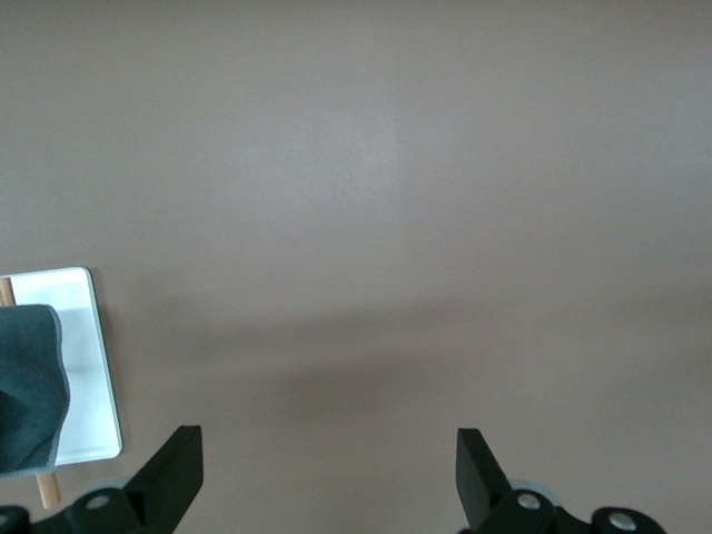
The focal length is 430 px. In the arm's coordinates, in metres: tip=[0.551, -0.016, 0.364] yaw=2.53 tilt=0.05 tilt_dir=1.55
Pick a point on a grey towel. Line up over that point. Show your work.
Grey towel: pixel (33, 378)
Spot straight below the gripper: (342, 282)
Offset right in the image: about -0.301 m
Offset up in the image: about -0.068 m
Image right, in the arm's axes = (cos(yaw), sin(yaw)) = (cos(2.53), sin(2.53)) = (-0.819, 0.574)
Image up, in the arm's axes = (-sin(yaw), cos(yaw)) = (-0.574, -0.819)
Move = offset right * image right + offset up * image up = -0.301 * (-0.819, 0.574) + (-0.068) * (-0.574, -0.819) = (0.286, -0.117) m
New position = tip + move = (0.551, -0.016) + (0.286, -0.117) = (0.837, -0.133) m
Distance to move = sqrt(0.286^2 + (-0.117)^2) = 0.309 m
Already lined up (within 0.02 m)? 0.309 >= 0.02, so no
